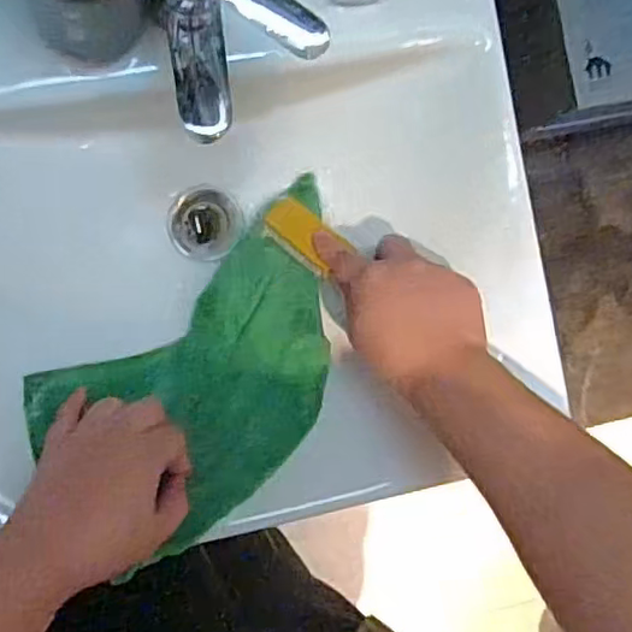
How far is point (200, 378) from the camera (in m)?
0.53
